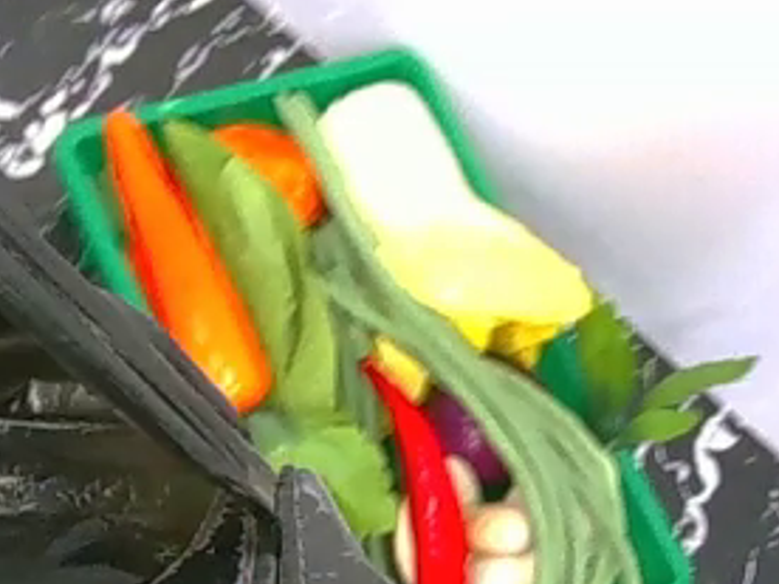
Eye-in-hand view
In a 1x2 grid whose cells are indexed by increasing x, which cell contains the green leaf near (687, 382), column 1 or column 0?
Column 1
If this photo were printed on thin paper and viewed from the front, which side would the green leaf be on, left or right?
Right
